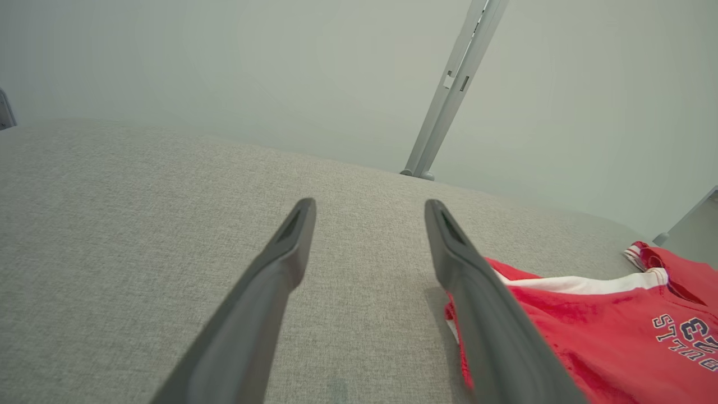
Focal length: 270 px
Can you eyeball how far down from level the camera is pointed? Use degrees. approximately 34 degrees
